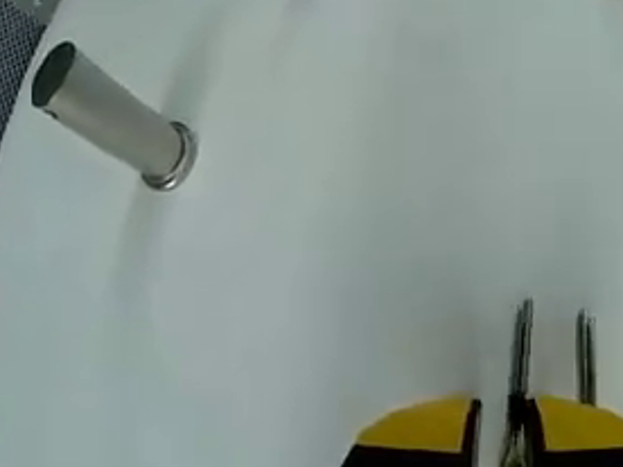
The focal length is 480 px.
Pick the nearer of the spot at pixel (199,391) and the spot at pixel (569,86). Tell me briefly.
Should be the spot at pixel (569,86).
Give me the range from the camera to the spot at pixel (305,395). (in millimetres) Tell me briefly.
Roughly 137mm from the viewpoint.
Ranking the spot at pixel (540,34) and the spot at pixel (80,163) by distance from the camera, which comes out farther? Tell me briefly.
It's the spot at pixel (80,163).
How far back from the lens is the spot at pixel (518,59), in millimetres? Tell me briefly.
Around 135mm.
Can you measure the spot at pixel (540,34) to the spot at pixel (199,391), in millimetres? Tell me briefly.
That's roughly 163mm.
Need depth of the spot at pixel (402,134) from the camera. (in millimetres) Tell me briefly.
The spot at pixel (402,134) sits about 143mm away.
